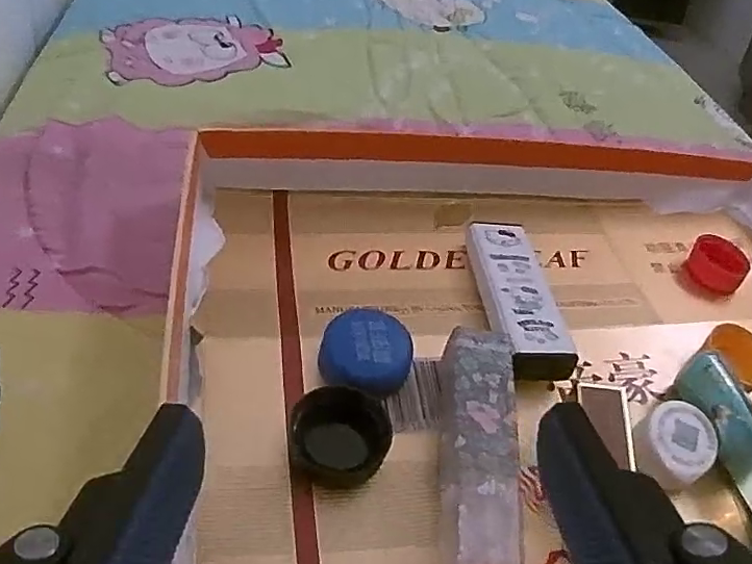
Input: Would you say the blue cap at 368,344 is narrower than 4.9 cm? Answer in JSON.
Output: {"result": true}
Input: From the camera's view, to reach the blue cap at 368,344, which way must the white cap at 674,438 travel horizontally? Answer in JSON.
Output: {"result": "left"}
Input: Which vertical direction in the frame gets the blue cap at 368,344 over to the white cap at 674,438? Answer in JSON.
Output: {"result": "down"}
